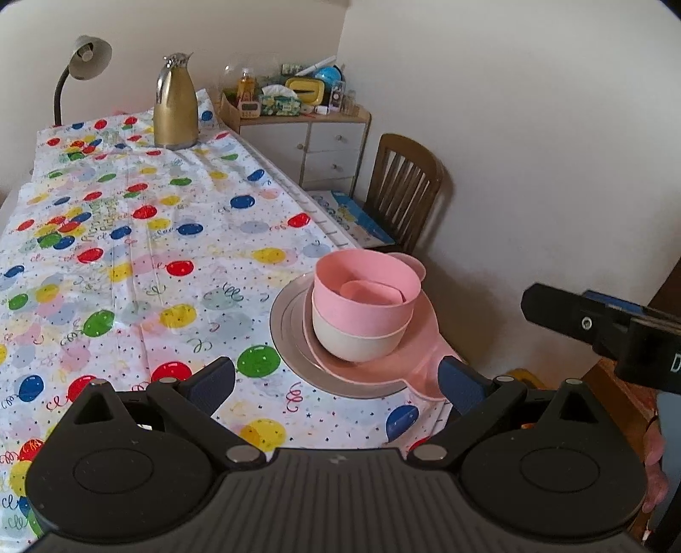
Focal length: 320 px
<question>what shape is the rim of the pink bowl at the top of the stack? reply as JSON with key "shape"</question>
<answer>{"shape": "round"}</answer>
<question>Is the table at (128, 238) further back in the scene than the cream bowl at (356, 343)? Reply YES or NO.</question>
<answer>YES</answer>
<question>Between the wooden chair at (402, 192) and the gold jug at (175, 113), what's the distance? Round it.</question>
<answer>Roughly 0.88 meters in a straight line.</answer>
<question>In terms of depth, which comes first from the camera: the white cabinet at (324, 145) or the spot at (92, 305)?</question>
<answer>The spot at (92, 305) is closer to the camera.</answer>
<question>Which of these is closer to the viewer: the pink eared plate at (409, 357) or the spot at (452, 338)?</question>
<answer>That would be the pink eared plate at (409, 357).</answer>
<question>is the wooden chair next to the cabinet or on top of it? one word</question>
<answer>next</answer>
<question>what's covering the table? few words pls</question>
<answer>a white cloth with colourful balloons</answer>
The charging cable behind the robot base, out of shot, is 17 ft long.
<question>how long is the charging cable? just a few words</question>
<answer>17 ft</answer>
